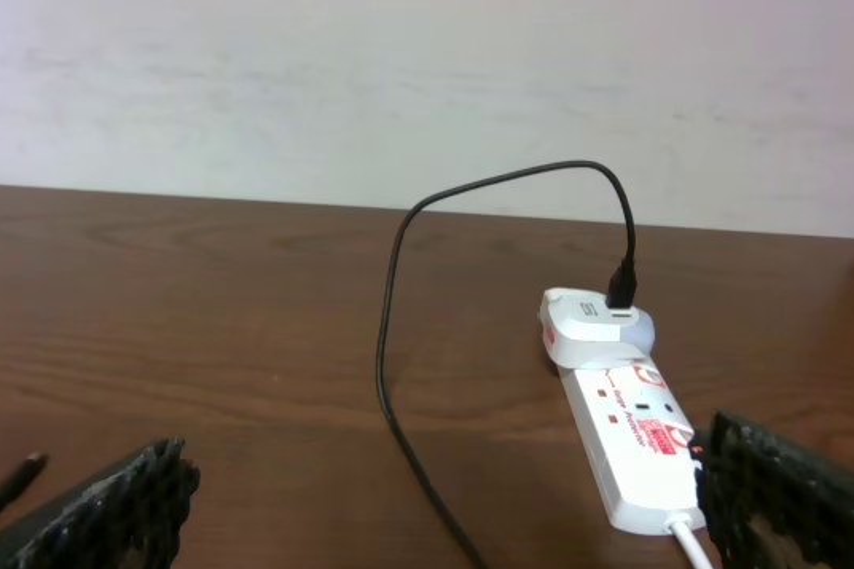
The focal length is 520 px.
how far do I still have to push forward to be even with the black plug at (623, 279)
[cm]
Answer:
23.7 cm.
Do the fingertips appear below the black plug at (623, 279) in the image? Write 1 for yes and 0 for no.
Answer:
1.
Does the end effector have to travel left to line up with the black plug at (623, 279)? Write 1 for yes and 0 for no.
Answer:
0
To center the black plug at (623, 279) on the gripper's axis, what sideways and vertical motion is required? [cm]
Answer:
Right 12.8 cm, then down 6.6 cm.
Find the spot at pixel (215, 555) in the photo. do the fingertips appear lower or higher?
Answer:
Higher.
